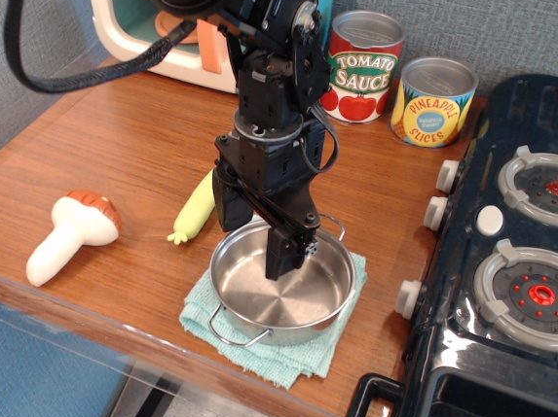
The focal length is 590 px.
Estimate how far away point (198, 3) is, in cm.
22.2
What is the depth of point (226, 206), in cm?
41.0
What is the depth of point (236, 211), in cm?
42.0
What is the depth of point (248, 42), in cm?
29.5
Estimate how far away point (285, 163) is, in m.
0.35
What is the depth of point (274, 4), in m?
0.26
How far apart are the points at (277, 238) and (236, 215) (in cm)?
7.0
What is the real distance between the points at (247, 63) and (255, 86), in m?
0.01
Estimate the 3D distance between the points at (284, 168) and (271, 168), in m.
0.01
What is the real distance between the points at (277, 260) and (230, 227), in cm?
6.7
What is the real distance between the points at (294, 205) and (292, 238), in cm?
2.1
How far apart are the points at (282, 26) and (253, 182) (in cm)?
11.2
